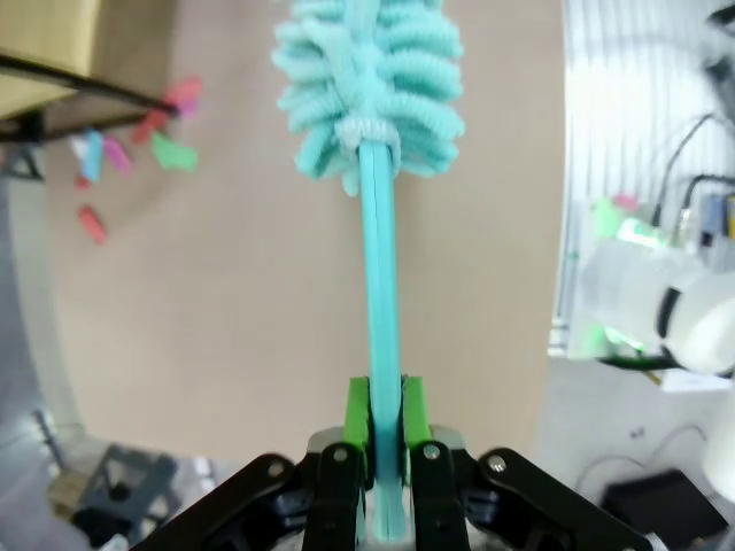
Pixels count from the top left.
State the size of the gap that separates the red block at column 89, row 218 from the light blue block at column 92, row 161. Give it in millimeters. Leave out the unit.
28

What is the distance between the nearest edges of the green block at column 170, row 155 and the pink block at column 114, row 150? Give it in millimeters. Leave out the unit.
31

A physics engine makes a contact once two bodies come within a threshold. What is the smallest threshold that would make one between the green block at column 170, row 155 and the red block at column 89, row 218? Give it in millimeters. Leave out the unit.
102

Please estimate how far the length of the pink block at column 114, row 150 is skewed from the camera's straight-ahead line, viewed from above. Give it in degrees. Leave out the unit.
42

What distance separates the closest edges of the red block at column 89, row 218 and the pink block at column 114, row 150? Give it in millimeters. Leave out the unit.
56

